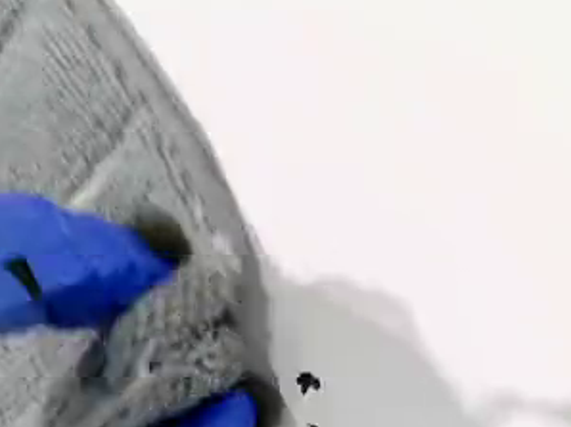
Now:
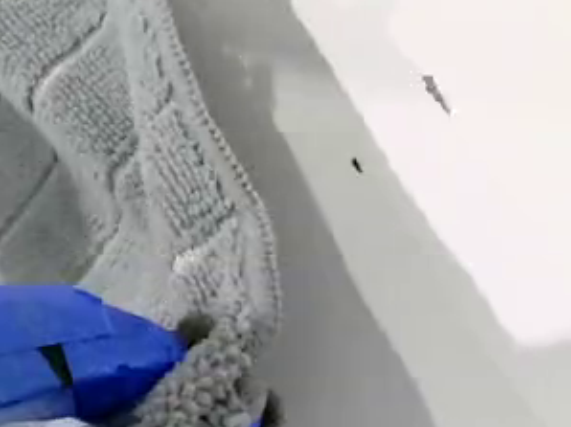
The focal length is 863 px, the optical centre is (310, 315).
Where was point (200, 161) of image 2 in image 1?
moved
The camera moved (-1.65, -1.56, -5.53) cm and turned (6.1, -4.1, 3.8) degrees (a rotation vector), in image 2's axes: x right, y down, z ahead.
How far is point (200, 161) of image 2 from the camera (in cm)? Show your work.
In image 1: it moved, so can't triangulate
Depth by eye: about 13.7 cm
